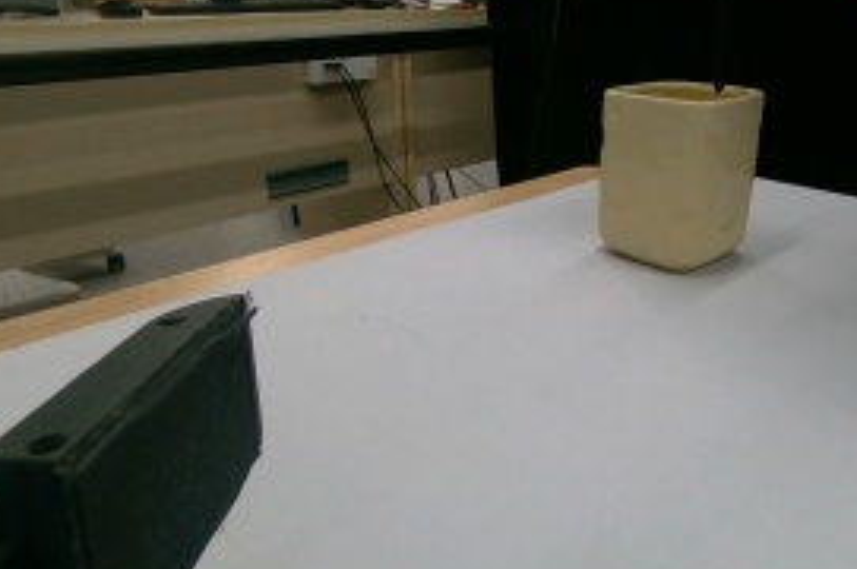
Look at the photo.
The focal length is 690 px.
1. Could you tell me the width of the cup seen at (681, 128)?
Probably around 0.094 meters.
